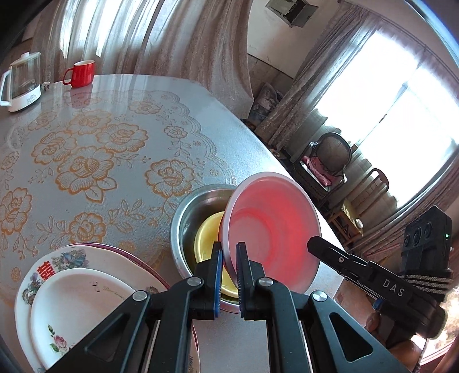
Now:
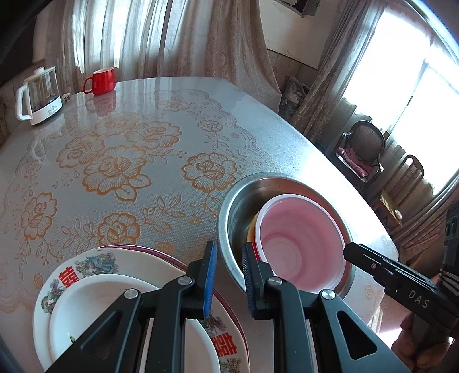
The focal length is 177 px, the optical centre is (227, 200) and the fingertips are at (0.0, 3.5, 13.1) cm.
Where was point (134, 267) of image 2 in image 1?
[101, 263]
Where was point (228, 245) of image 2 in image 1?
[178, 247]
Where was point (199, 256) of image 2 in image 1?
[155, 256]
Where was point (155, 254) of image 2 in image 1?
[119, 252]
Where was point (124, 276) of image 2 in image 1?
[95, 271]
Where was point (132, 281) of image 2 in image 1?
[102, 275]
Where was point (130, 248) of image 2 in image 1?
[98, 247]
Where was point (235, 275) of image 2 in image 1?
[184, 272]
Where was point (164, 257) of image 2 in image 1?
[126, 255]
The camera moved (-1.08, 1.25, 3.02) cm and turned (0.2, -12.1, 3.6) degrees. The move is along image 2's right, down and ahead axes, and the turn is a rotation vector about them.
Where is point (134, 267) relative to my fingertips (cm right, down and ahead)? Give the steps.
Same point in image 1: (101, 263)
Lens distortion: too large to triangulate
Depth by eye ≈ 12.8 cm
Right of the camera ≈ -8.0 cm
Down from the camera ≈ 5.7 cm
From the fingertips = (right, down, depth) - fingertips = (-8.0, 5.7, 12.8) - (0.0, 3.5, 13.1) = (-8.0, 2.2, -0.3) cm
Would the fingertips close on that exact spot? no
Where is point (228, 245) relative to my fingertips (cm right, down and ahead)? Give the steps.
Same point in image 1: (178, 247)
Lens distortion: small
With the camera's turn undone = (178, 247) rotated by (-0.2, 12.1, -3.6) degrees = (219, 248)
Parallax in x = 219 - 228 = -9 px, too small to triangulate
Depth by eye ≈ 14.7 cm
Right of the camera ≈ 0.0 cm
Down from the camera ≈ 3.9 cm
From the fingertips = (right, down, depth) - fingertips = (0.0, 3.9, 14.7) - (0.0, 3.5, 13.1) = (0.0, 0.4, 1.6) cm
Would the fingertips close on that exact spot? maybe
